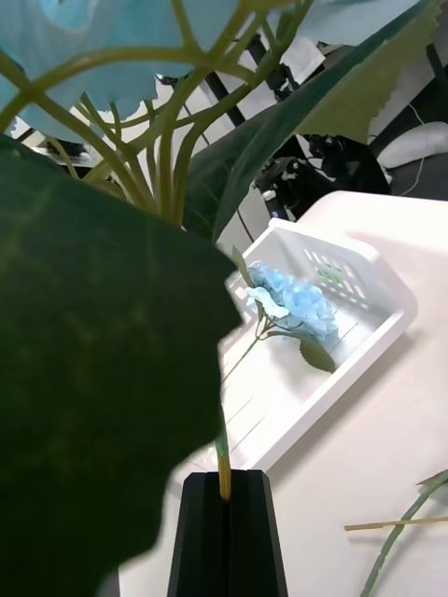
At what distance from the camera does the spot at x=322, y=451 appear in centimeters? 42.1 cm
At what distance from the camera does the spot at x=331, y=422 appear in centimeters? 43.8 cm
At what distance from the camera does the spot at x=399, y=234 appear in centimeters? 56.9 cm
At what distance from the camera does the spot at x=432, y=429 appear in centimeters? 35.8 cm
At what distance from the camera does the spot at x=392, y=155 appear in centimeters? 196.2 cm
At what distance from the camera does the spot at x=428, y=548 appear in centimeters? 30.2 cm
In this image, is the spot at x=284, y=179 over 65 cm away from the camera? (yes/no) Yes
